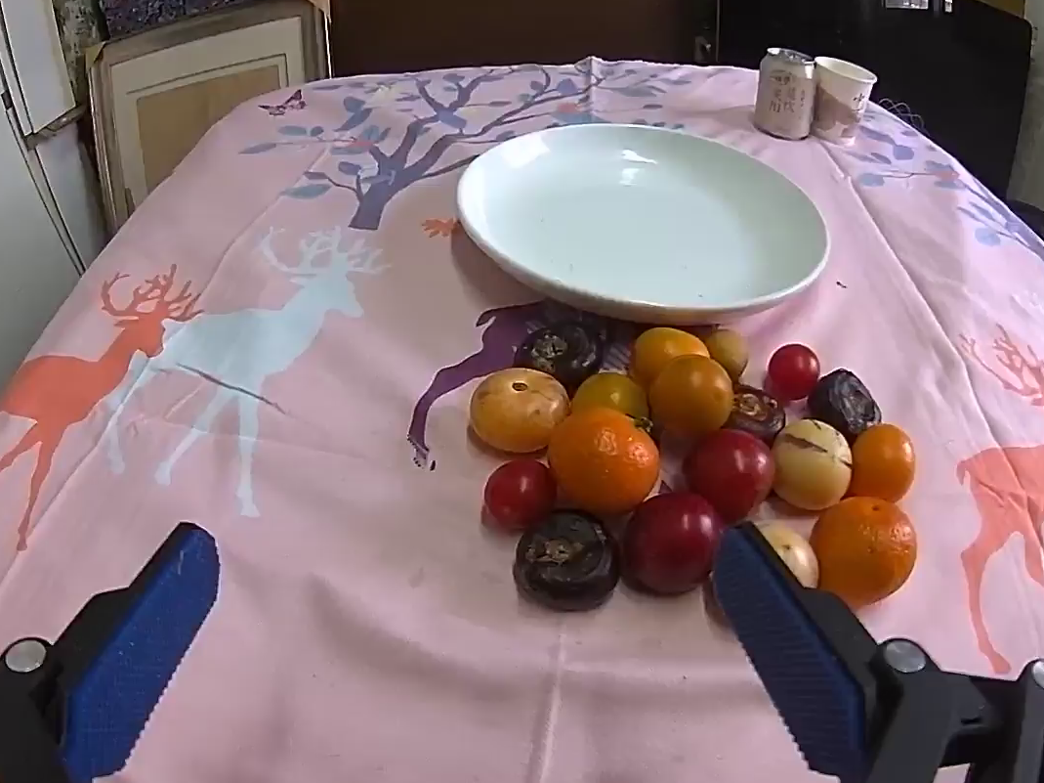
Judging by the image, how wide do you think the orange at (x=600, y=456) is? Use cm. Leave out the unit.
4.4
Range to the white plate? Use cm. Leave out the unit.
41.3
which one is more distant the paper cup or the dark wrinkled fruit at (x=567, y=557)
paper cup
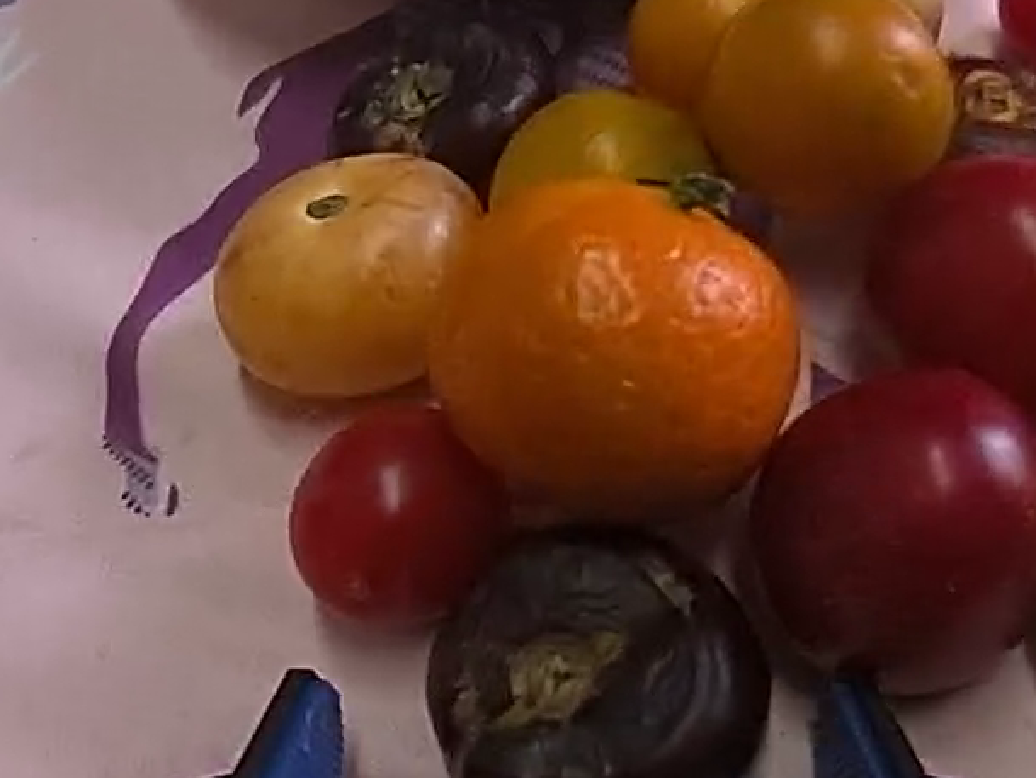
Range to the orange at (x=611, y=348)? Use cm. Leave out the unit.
11.5
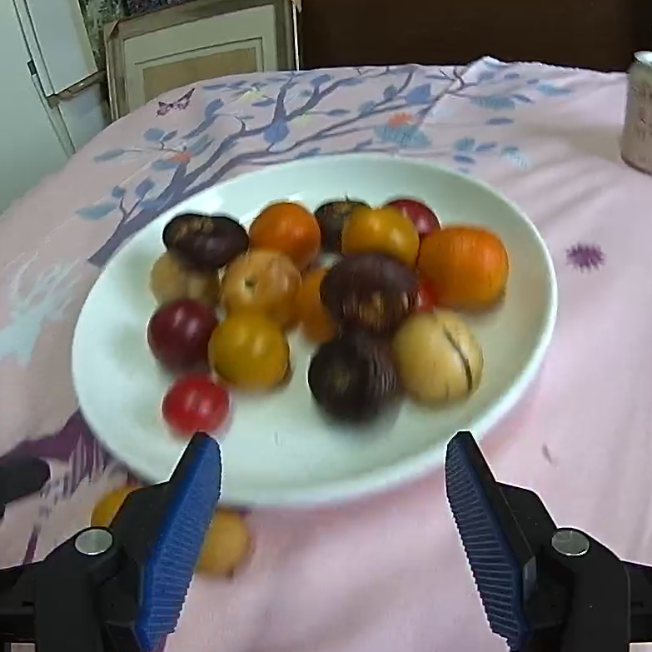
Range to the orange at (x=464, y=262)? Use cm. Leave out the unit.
23.7
